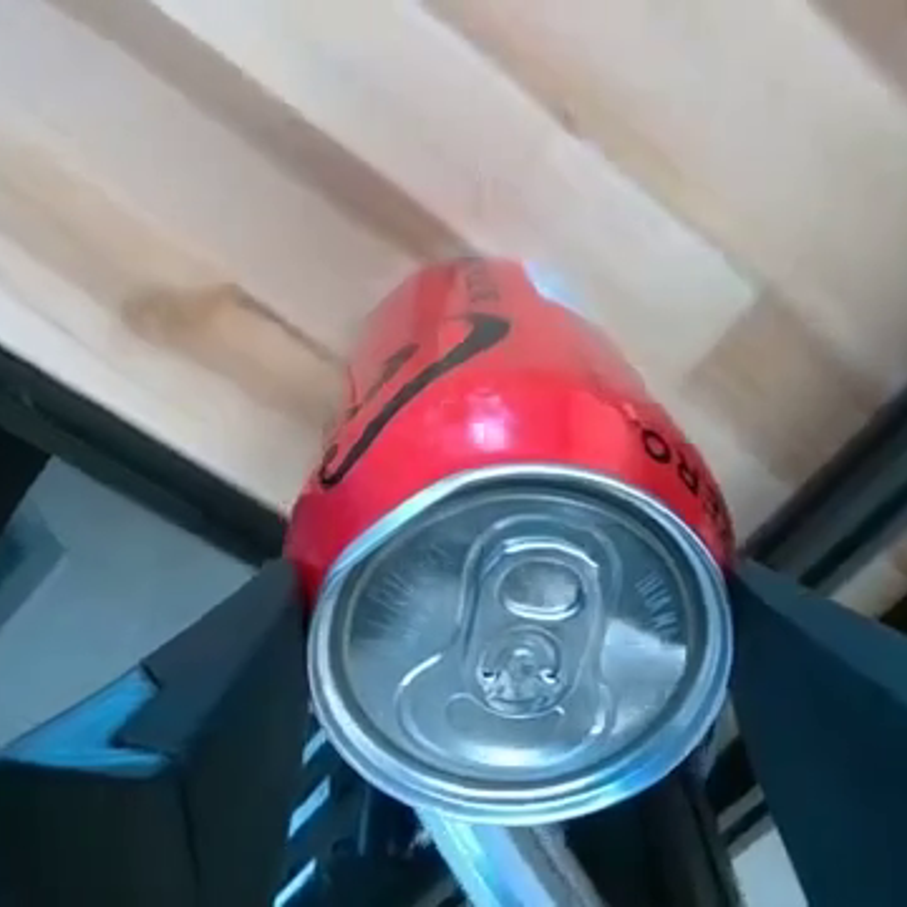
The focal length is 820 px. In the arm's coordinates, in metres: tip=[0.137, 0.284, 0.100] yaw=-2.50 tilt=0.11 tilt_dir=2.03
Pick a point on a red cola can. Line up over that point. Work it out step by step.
Red cola can: pixel (512, 545)
Spot straight below the gripper: (539, 595)
Error right in the picture ≈ -0.005 m
Error up in the picture ≈ 0.014 m
Picture right, in the arm's axes = (cos(yaw), sin(yaw)) = (cos(-2.50), sin(-2.50)) = (-0.801, -0.598)
Picture up, in the arm's axes = (-sin(yaw), cos(yaw)) = (0.598, -0.801)
Move = error right × picture right + error up × picture up = -0.005 × (-0.801, -0.598) + 0.014 × (0.598, -0.801) = (0.012, -0.008) m
Target = tip + move = (0.137, 0.284) + (0.012, -0.008) = (0.149, 0.276) m
Distance to move = √(0.012² + (-0.008)²) = 0.014 m
Lined up already (within 0.02 m)? 0.014 < 0.02, so yes
